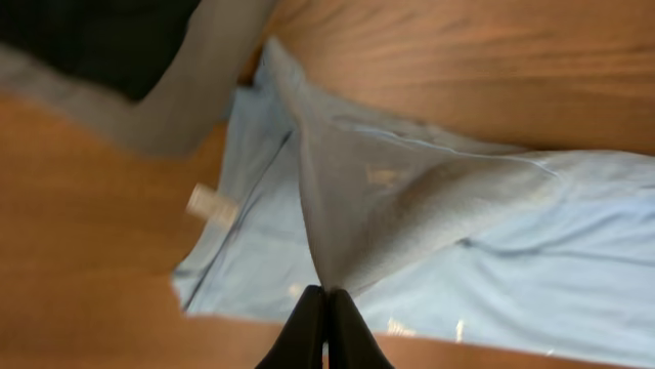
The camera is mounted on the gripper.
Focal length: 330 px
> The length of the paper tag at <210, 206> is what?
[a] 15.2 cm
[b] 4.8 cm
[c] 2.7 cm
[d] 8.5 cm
[b]
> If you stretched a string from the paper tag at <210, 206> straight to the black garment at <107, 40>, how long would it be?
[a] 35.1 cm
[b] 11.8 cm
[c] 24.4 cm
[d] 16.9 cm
[d]
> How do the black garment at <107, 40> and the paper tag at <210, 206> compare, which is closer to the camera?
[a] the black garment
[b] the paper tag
[a]
